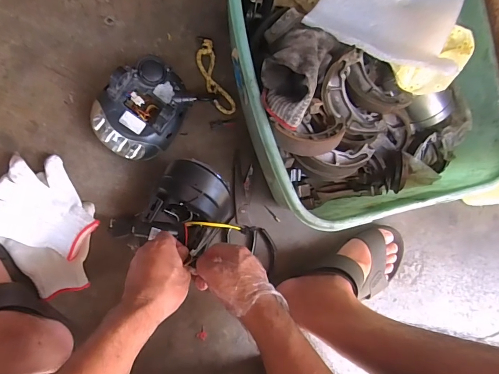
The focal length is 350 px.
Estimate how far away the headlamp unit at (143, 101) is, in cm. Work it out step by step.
Edges: (168, 65), (112, 152)
Real span ≈ 14.8 cm
Span in the image = √((168 − 112)² + (152 − 65)²) = 103 px
Depth = focal length × real span ÷ span in the image = 350 × 14.8 ÷ 103 = 50.3 cm
